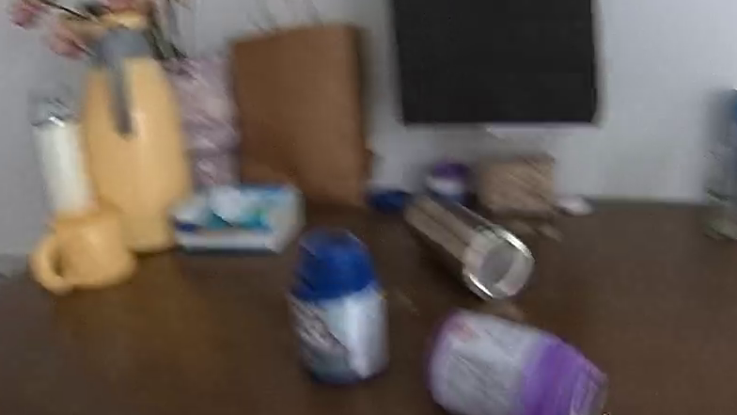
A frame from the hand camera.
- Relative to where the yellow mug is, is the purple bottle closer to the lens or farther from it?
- closer
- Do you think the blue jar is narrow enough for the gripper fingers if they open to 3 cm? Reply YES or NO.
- NO
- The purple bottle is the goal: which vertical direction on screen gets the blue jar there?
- down
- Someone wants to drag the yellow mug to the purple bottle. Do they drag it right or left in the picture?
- right
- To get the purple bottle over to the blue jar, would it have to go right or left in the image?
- left
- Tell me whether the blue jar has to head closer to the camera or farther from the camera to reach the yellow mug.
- farther
